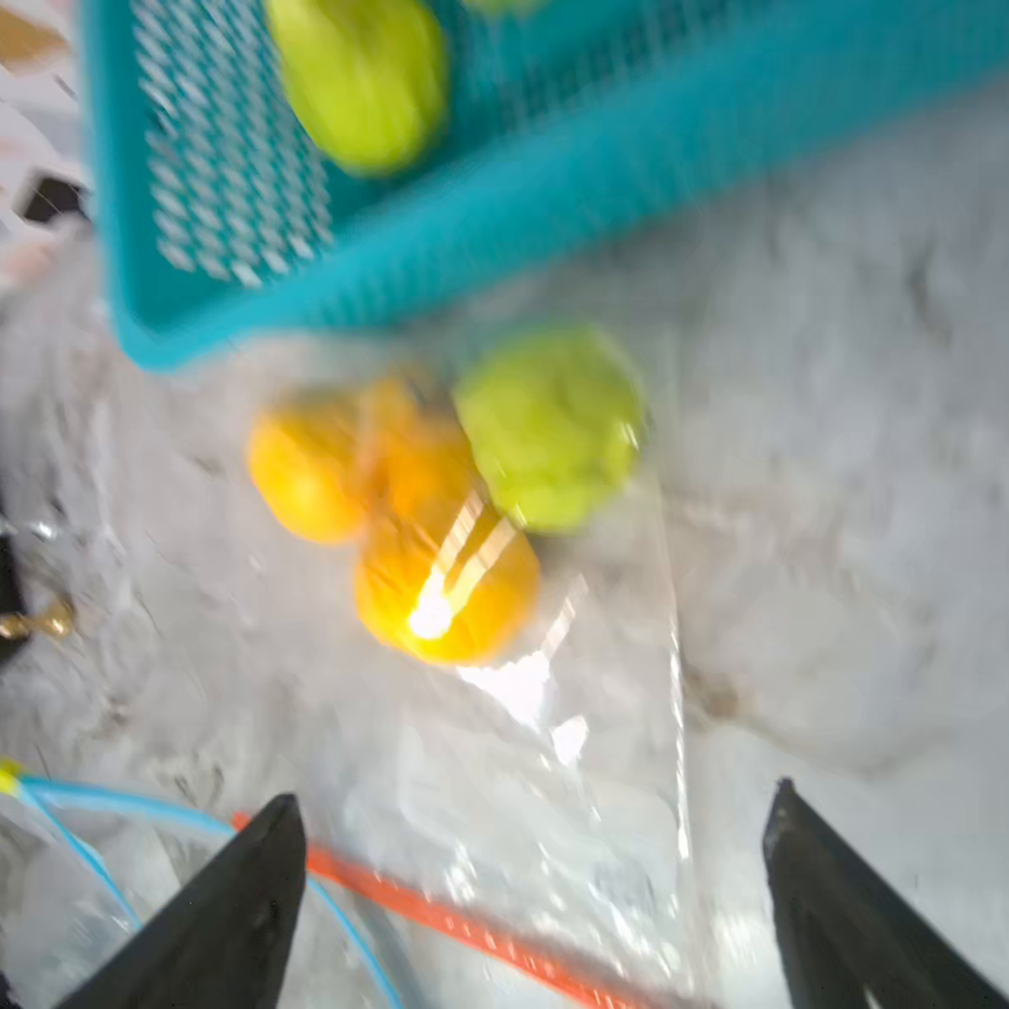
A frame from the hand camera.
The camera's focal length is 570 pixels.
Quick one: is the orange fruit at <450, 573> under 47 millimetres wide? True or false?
False

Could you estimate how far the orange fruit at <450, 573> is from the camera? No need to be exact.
About 207 millimetres from the camera.

